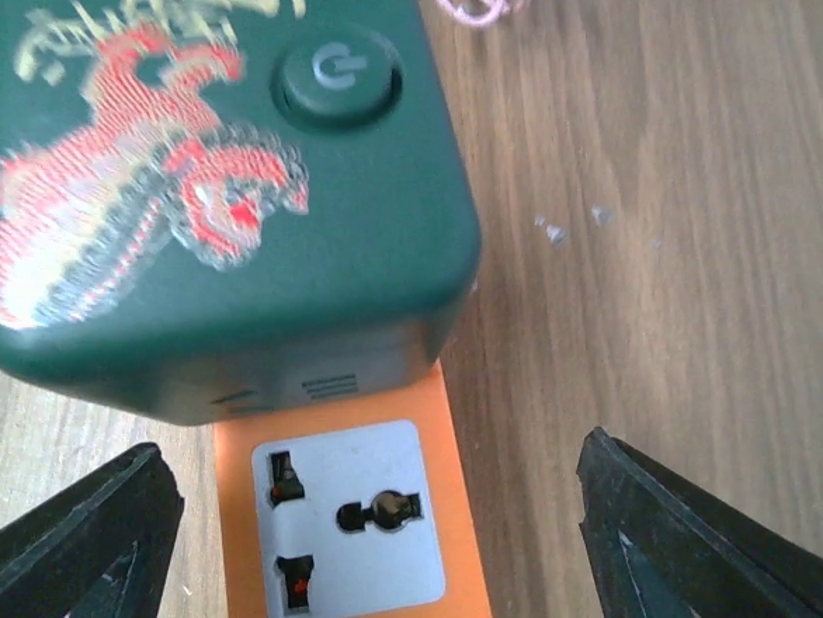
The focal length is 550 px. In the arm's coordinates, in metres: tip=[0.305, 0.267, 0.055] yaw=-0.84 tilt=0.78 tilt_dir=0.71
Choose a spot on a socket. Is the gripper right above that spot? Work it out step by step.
Socket: at (375, 556)
Where the gripper would land: (377, 473)
Gap right in the picture ~ -0.001 m
Gap up in the picture ~ -0.014 m
Picture right, in the arm's axes = (cos(yaw), sin(yaw)) = (cos(-0.84), sin(-0.84)) = (0.667, -0.745)
Picture up, in the arm's axes = (-sin(yaw), cos(yaw)) = (0.745, 0.667)
Move = gap right * picture right + gap up * picture up = -0.001 * (0.667, -0.745) + (-0.014) * (0.745, 0.667) = (-0.011, -0.009) m
Target = tip + move = (0.305, 0.267) + (-0.011, -0.009) = (0.294, 0.258) m
Distance to move = sqrt((-0.011)**2 + (-0.009)**2) = 0.014 m
Lined up (within 0.02 m)? 0.014 < 0.02, so yes
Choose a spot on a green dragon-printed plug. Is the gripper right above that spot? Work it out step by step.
Green dragon-printed plug: at (225, 218)
Where the gripper would land: (377, 473)
Gap right in the picture ~ -0.016 m
Gap up in the picture ~ 0.027 m
Picture right, in the arm's axes = (cos(yaw), sin(yaw)) = (cos(-0.84), sin(-0.84)) = (0.667, -0.745)
Picture up, in the arm's axes = (-sin(yaw), cos(yaw)) = (0.745, 0.667)
Move = gap right * picture right + gap up * picture up = -0.016 * (0.667, -0.745) + 0.027 * (0.745, 0.667) = (0.009, 0.030) m
Target = tip + move = (0.305, 0.267) + (0.009, 0.030) = (0.314, 0.297) m
Distance to move = sqrt(0.009**2 + 0.030**2) = 0.031 m
Lined up (within 0.02 m)? 0.031 >= 0.02, so no
